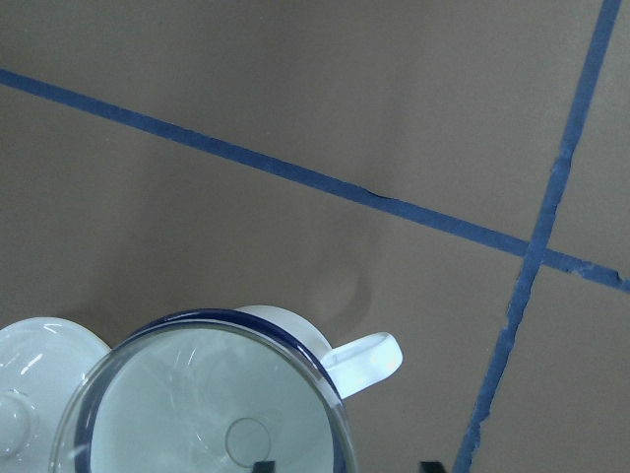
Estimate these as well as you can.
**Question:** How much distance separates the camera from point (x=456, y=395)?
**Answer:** I'd say 261 mm.

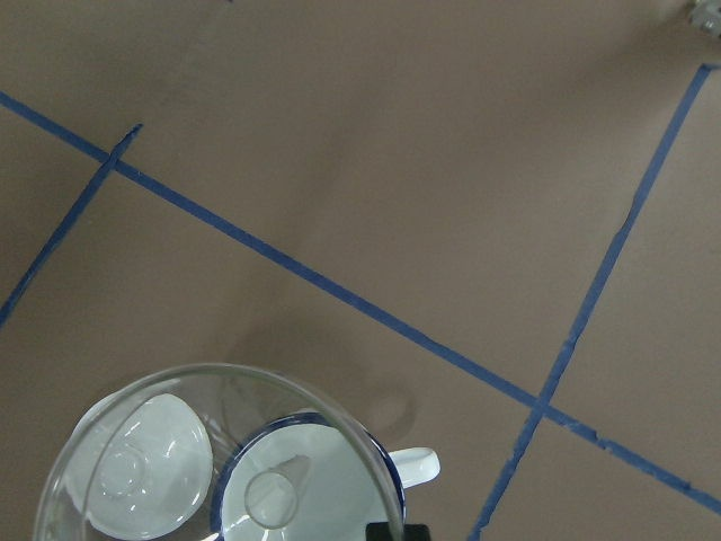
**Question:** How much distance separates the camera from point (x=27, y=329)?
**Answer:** I'd say 409 mm.

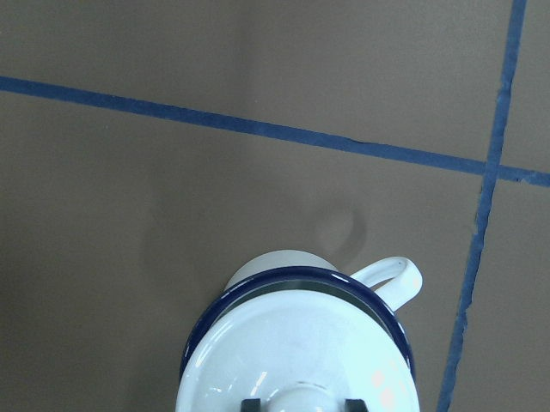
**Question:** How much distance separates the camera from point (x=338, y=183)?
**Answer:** I'd say 278 mm.

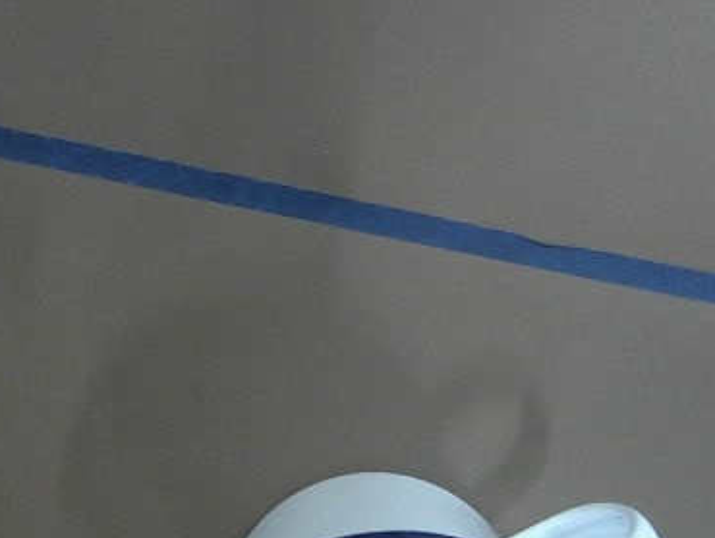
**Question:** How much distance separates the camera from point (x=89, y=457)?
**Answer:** I'd say 284 mm.

